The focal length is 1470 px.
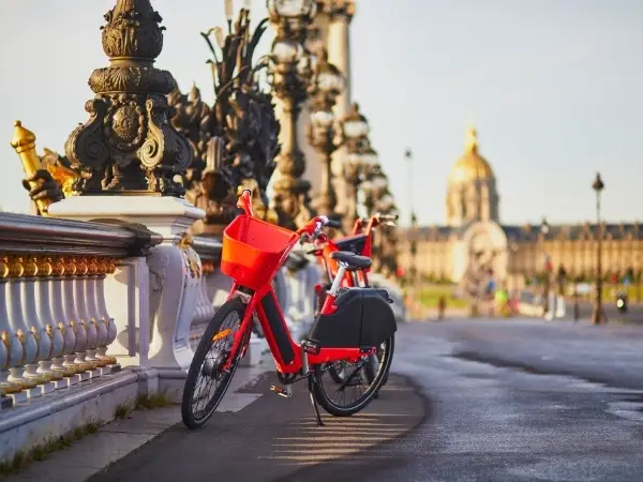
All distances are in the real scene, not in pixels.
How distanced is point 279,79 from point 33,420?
14327 mm

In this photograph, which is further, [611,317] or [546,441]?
[611,317]

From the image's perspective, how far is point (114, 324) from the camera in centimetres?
917

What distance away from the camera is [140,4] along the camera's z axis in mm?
10108

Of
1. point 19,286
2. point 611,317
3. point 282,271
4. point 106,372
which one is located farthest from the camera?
point 611,317

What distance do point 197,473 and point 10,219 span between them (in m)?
1.48

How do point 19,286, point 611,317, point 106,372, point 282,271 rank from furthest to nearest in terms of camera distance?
point 611,317
point 282,271
point 106,372
point 19,286

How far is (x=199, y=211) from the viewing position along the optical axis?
34.1 ft

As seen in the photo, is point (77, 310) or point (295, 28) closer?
point (77, 310)

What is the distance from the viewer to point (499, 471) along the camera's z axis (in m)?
6.73

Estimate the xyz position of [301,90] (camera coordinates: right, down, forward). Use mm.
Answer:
(-286, -2170, 21140)

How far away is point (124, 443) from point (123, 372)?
1602mm

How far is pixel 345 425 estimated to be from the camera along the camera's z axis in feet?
29.1

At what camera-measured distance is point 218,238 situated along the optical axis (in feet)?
51.7

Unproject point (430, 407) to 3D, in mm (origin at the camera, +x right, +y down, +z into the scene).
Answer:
(744, 1140, 10032)

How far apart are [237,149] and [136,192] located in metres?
9.39

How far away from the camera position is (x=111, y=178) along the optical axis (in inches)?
412

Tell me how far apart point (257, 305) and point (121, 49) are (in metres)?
2.44

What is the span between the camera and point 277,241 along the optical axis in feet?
28.0

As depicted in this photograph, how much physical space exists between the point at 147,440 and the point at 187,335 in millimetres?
2589

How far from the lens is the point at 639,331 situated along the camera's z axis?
2735cm

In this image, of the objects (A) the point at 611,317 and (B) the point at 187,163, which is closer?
(B) the point at 187,163

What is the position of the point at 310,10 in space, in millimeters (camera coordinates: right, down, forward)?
(-159, -3254, 20672)
